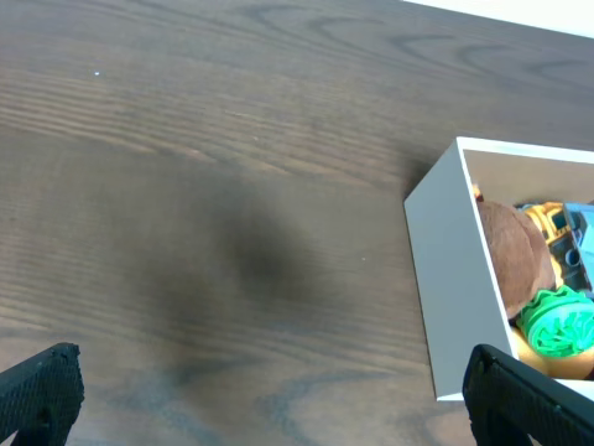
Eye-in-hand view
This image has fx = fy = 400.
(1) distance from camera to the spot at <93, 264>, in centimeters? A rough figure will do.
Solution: I'd estimate 32cm.
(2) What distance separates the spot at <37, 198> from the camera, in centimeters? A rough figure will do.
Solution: About 34cm.
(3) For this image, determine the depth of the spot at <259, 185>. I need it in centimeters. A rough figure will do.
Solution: It's about 39cm away.
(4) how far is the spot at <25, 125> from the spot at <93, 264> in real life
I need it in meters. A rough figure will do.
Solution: Roughly 0.17m in a straight line.
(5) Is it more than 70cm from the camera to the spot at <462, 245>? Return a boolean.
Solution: false
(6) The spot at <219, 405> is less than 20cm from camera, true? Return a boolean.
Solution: false
